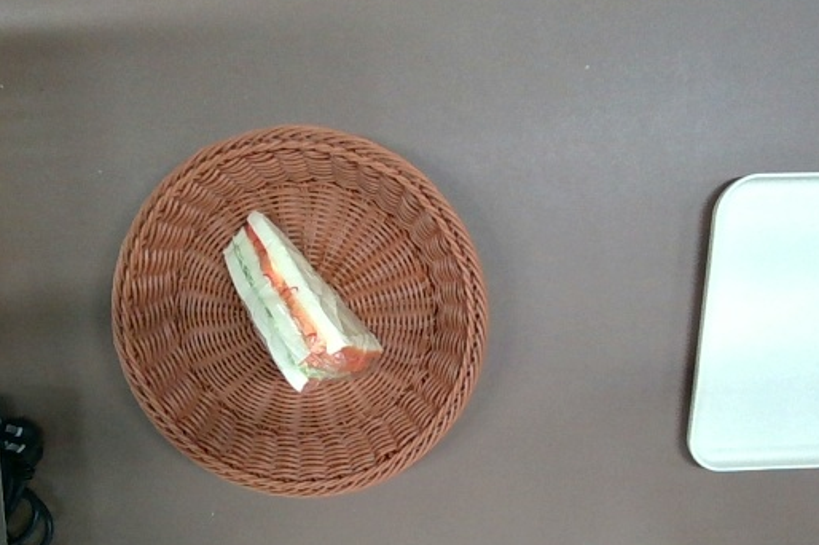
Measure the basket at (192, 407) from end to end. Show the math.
True size ≈ 29.0 cm
Opposite edges: (112, 311), (486, 311)
Size in pixels = 486 - 112 = 374 px
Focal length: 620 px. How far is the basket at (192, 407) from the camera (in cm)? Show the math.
Depth = focal length * true size / size in pixels = 620 * 29.0 / 374 = 48.1 cm
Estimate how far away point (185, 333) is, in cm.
52.4
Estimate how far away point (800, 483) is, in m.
0.591
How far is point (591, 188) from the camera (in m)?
0.515
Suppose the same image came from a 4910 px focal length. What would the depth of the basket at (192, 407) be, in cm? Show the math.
Depth = focal length * true size / size in pixels = 4910 * 29.0 / 374 = 380.7 cm
